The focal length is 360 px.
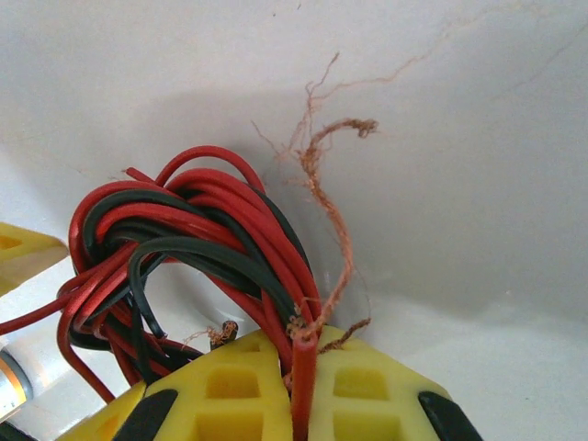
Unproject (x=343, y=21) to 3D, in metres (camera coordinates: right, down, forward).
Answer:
(0.012, -0.048, 0.086)

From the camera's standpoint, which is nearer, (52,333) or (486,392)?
(486,392)

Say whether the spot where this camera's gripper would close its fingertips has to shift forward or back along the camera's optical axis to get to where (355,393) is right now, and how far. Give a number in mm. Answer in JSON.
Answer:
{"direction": "back", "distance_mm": 22}

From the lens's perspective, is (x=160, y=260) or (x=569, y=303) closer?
(x=569, y=303)

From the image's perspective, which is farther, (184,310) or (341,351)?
(184,310)

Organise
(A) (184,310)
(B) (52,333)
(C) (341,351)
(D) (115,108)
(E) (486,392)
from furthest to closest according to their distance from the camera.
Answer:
(B) (52,333)
(A) (184,310)
(D) (115,108)
(E) (486,392)
(C) (341,351)

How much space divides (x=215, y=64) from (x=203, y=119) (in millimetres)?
18

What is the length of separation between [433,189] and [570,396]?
0.063 metres

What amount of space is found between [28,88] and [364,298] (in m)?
0.169

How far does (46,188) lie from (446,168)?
0.611ft

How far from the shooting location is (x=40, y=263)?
0.120m

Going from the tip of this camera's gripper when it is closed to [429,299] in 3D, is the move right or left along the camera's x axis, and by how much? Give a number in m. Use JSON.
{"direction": "right", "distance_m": 0.037}

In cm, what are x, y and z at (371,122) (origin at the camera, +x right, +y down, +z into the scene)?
(2.0, -2.5, 9.1)

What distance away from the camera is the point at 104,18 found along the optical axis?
0.404 feet

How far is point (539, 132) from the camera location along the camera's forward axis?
75mm

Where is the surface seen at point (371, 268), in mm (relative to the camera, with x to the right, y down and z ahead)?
(23, 14, 106)

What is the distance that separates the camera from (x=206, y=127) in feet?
0.386

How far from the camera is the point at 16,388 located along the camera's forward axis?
0.949 feet

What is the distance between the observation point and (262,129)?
108 millimetres

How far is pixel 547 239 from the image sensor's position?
8.1 cm

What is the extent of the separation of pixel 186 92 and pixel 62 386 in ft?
0.859

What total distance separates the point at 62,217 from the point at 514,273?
7.72 inches

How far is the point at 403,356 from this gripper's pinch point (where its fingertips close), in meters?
0.038

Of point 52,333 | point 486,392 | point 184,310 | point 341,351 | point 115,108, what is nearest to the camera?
point 341,351

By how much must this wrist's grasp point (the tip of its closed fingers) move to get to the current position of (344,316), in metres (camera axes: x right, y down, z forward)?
(0.016, -0.003, 0.023)

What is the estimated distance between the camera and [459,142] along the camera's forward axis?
8.3cm

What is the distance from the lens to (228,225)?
87 mm
